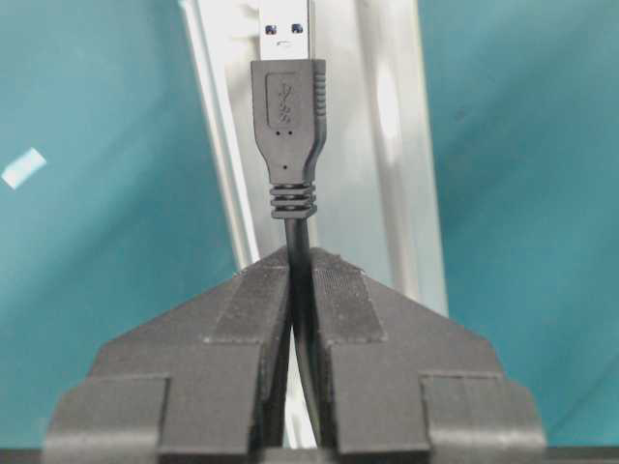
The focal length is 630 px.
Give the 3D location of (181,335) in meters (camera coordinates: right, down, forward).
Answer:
(-0.019, 0.014, 0.095)

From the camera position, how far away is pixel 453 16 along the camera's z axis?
0.20m

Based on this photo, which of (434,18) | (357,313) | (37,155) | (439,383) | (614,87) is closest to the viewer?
(439,383)

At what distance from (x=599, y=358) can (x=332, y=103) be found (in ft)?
0.56

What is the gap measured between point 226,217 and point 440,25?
0.09 meters

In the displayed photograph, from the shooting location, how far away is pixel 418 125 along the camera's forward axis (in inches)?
7.43

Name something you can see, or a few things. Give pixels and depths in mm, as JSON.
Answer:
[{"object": "black plug", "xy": [290, 105], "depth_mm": 120}]

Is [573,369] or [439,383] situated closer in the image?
[439,383]

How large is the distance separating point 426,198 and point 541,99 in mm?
67

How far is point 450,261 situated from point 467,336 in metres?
0.14

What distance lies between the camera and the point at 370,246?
19.2 centimetres

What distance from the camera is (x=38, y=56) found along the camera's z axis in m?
0.17

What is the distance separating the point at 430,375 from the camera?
82mm

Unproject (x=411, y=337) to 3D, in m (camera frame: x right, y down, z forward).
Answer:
(0.016, 0.014, 0.093)

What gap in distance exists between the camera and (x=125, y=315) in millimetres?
191

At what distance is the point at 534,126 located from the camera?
0.738 ft

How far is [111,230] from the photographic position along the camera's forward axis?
18.3 centimetres

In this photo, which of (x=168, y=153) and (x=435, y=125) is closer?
(x=168, y=153)
